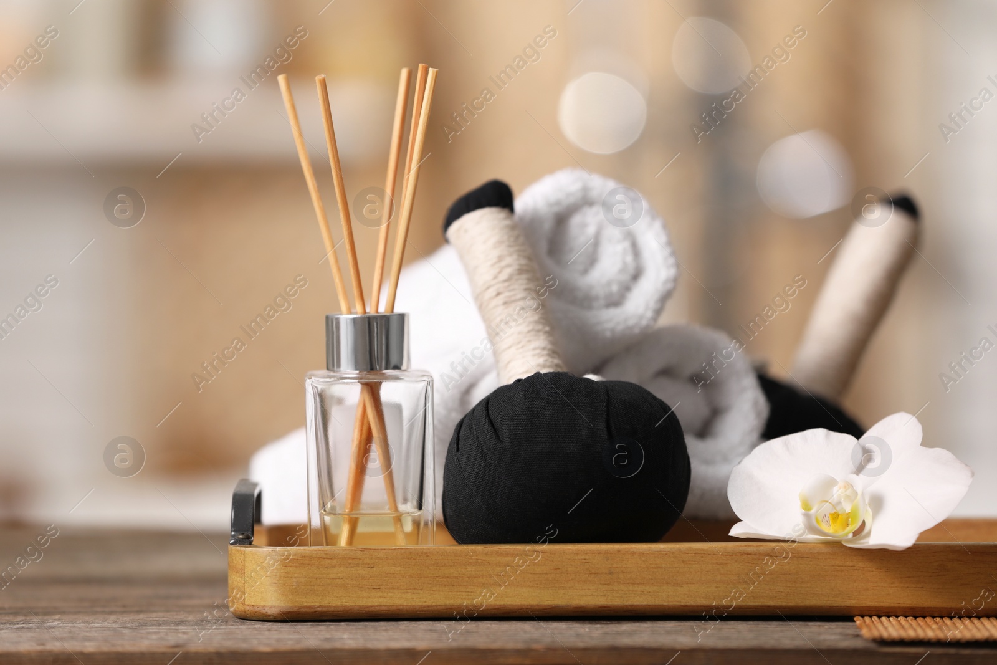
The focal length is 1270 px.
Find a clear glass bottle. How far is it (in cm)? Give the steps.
Location: (377, 448)
Opposite edges: (365, 314), (373, 543)
Size in pixels = √((373 − 365)² + (543 − 314)²) = 229 px
Real size ≈ 8.9 cm
Depth = focal length × real size / size in pixels = 1270 × 8.9 / 229 = 49.4 cm
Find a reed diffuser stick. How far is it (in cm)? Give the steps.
Location: (367, 390)
Opposite edges: (323, 75), (399, 541)
Size in pixels = √((399 − 323)² + (541 − 75)²) = 472 px
Real size ≈ 18.3 cm
Depth = focal length × real size / size in pixels = 1270 × 18.3 / 472 = 49.2 cm
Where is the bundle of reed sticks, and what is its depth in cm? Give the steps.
Location: (413, 164)
Opposite edges: (349, 543), (405, 68)
Size in pixels = √((405 − 349)² + (543 − 68)²) = 478 px
Real size ≈ 18.7 cm
Depth = focal length × real size / size in pixels = 1270 × 18.7 / 478 = 49.7 cm
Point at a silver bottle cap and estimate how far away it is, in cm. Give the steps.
Location: (366, 342)
Opposite edges: (325, 343), (408, 341)
Size in pixels = √((408 − 325)² + (343 − 341)²) = 83 px
Real size ≈ 3.1 cm
Depth = focal length × real size / size in pixels = 1270 × 3.1 / 83 = 47.4 cm
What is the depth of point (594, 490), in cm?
45.2
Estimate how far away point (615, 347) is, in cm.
55.0
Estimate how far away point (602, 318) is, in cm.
54.1
